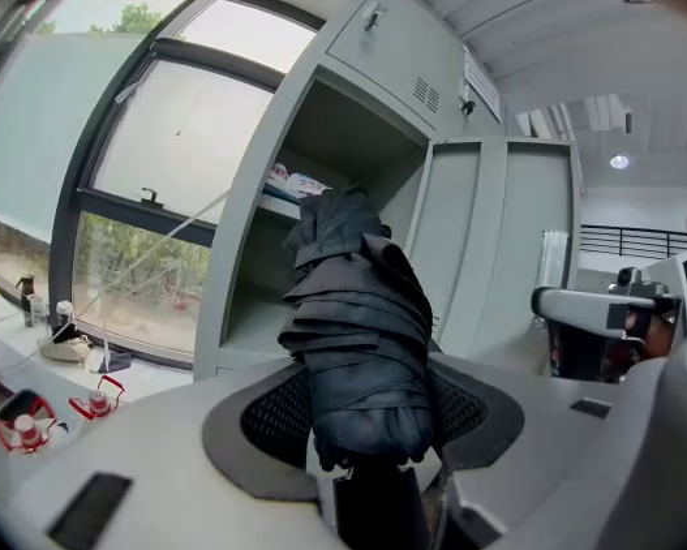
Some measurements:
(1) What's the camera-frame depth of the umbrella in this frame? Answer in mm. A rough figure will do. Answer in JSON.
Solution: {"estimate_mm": 91}
